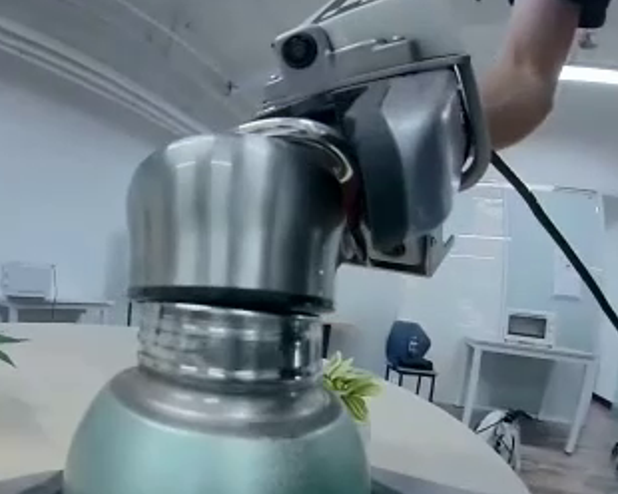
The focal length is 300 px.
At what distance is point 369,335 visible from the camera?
3.360 metres

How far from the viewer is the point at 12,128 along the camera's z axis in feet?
5.574

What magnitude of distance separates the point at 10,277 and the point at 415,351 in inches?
122.06

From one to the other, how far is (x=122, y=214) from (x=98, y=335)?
2631 millimetres

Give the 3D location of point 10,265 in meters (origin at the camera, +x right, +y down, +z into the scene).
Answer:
(-1.757, 0.005, 1.247)

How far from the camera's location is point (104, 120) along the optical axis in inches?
101.03

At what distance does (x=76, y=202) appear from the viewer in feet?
7.321

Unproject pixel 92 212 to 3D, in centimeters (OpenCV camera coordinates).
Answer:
(-196.8, -43.3, 238.0)

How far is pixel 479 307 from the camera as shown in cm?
311.0

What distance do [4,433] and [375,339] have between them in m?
3.470

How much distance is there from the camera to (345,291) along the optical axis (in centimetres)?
357.0

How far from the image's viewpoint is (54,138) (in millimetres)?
2059

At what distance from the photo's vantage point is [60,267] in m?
2.025

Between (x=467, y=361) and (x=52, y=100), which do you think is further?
(x=467, y=361)

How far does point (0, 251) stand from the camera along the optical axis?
60.74 inches

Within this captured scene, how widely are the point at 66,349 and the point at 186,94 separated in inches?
149.73

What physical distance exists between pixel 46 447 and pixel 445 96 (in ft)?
1.048

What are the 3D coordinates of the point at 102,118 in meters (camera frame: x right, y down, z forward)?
(-1.928, -1.423, 2.546)

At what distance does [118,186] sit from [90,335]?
2.706m
